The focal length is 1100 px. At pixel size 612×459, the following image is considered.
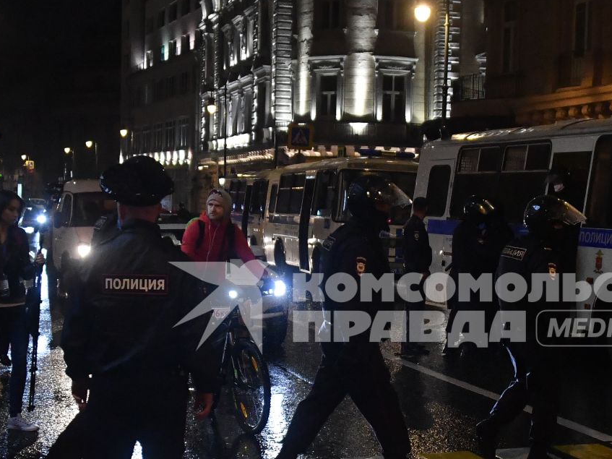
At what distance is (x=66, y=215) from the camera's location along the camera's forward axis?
71.2 feet

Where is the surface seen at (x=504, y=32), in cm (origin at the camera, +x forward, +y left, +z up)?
(3262, -589, 585)

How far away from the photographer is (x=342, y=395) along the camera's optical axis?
7.52 metres

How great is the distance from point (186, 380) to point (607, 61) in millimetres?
23724

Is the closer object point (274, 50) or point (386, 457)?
point (386, 457)

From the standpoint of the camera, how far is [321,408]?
7.41m

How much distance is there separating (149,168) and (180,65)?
240ft

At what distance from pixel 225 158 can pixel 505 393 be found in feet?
177

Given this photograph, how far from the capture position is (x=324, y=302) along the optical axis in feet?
24.6

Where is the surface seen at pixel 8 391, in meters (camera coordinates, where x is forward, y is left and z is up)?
(11.23, 2.92, -1.61)

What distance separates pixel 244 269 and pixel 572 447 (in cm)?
314

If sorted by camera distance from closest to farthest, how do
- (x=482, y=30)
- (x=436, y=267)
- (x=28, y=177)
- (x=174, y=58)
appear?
(x=436, y=267)
(x=28, y=177)
(x=482, y=30)
(x=174, y=58)

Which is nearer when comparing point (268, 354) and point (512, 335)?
point (512, 335)

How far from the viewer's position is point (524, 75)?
31.1 m

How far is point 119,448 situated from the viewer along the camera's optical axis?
5.29m

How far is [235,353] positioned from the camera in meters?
9.44

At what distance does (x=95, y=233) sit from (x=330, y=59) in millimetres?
45833

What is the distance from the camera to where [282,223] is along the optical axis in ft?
85.5

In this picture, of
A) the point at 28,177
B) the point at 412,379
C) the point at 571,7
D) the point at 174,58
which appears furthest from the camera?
the point at 174,58

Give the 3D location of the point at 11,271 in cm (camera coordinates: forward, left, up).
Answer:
(960, 245, -36)

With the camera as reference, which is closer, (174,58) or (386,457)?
(386,457)

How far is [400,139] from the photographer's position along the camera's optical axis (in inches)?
2096

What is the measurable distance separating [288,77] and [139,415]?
170ft
